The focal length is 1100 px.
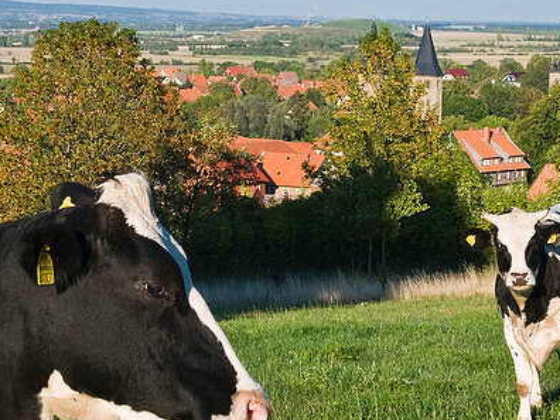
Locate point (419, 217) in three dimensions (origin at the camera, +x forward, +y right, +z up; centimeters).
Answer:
(5740, 685, -30)

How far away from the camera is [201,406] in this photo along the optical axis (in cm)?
378

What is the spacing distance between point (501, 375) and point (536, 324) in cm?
203

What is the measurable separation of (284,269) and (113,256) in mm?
49920

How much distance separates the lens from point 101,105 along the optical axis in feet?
137

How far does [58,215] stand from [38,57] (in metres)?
38.7

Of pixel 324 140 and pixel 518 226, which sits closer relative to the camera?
pixel 518 226

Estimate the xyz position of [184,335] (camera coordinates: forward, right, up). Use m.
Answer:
(3.81, -0.33, -0.43)

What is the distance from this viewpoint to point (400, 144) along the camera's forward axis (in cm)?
5256

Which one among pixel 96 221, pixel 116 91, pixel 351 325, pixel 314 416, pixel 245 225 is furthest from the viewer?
pixel 245 225

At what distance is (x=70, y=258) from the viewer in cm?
372

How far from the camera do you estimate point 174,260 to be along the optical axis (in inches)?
149

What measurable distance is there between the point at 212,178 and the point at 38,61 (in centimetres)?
917

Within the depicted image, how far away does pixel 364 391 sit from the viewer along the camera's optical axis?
1276cm

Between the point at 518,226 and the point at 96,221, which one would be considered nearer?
the point at 96,221

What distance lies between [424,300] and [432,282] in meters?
4.35

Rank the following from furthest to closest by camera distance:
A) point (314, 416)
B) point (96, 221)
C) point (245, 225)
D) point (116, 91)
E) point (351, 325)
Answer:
1. point (245, 225)
2. point (116, 91)
3. point (351, 325)
4. point (314, 416)
5. point (96, 221)

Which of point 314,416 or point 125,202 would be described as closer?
point 125,202

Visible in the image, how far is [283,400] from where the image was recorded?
1214 centimetres

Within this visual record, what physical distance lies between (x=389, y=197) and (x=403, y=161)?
2.20 m

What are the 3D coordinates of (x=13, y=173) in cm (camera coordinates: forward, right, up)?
(4080, -1005, 136)

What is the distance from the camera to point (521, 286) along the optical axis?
1165 centimetres

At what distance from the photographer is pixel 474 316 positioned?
73.4 feet
